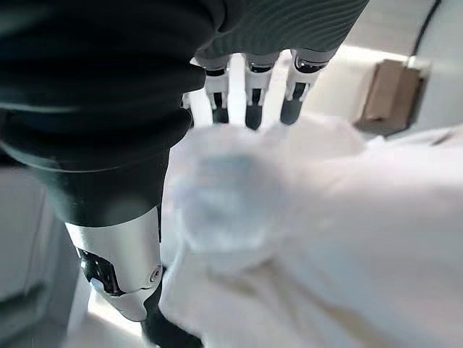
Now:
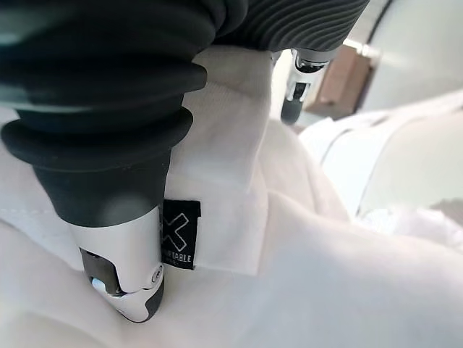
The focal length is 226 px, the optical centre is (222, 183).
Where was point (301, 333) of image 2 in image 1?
out of view
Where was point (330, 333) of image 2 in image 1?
out of view
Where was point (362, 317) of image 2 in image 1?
out of view
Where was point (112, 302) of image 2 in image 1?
on the gripper
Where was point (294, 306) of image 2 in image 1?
out of view
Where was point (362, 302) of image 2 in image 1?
out of view
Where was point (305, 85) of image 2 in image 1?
on the gripper
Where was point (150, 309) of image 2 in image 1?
on the gripper
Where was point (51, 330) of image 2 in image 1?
out of view
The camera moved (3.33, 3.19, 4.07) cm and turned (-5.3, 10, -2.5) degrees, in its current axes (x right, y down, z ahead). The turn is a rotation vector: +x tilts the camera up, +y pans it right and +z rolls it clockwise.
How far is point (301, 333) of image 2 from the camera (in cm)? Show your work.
Match in image 1: out of view, so can't triangulate
Depth by eye ≈ 8.8 cm
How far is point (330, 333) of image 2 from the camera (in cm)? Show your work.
Match in image 1: out of view, so can't triangulate
Depth by eye ≈ 8.6 cm
